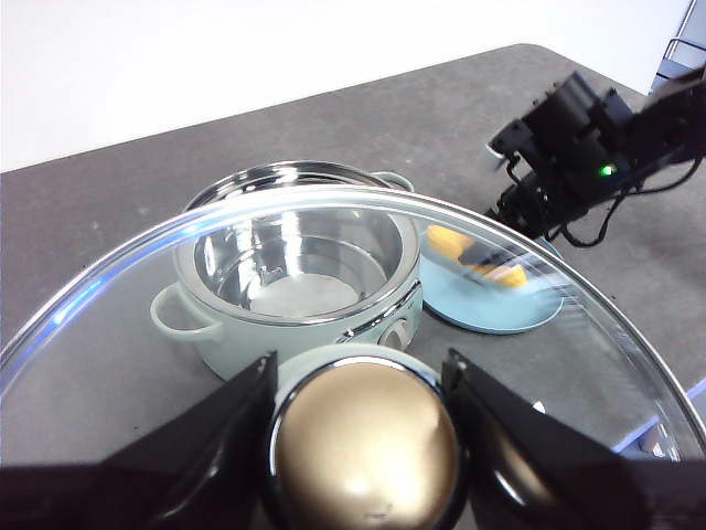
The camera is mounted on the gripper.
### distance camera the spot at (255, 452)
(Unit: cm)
The camera is 10.7 centimeters from the spot at (255, 452).

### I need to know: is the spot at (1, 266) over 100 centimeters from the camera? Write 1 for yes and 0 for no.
0

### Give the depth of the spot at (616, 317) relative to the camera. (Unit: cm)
Its depth is about 16.8 centimeters.

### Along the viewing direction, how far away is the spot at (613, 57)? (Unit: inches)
It's 56.8 inches away.

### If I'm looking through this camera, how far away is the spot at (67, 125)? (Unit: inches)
Looks like 31.4 inches.

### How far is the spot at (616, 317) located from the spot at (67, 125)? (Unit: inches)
Straight line: 34.3 inches.

